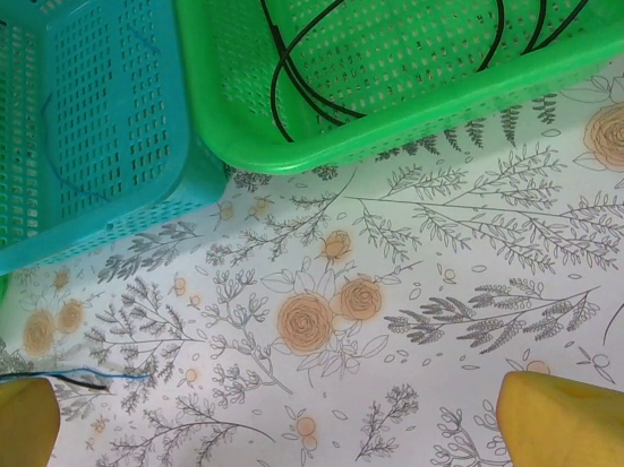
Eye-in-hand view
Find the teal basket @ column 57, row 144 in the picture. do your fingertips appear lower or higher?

In the picture, the fingertips appear lower than the teal basket @ column 57, row 144.

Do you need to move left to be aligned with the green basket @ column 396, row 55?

nope

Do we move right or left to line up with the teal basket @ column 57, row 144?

Left, no doubt.

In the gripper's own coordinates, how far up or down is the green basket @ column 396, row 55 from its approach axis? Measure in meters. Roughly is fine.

Move 0.05 meters up.

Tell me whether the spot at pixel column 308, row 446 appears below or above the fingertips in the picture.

In the picture, the spot at pixel column 308, row 446 is below the fingertips.

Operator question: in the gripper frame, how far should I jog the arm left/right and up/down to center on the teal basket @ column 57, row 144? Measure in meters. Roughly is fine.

It's 0.22 meters left and 0.04 meters down.

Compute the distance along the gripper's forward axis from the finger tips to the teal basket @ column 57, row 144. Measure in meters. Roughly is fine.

0.37 meters or so.

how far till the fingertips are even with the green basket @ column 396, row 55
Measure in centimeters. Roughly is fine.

Approx. 26 centimeters.

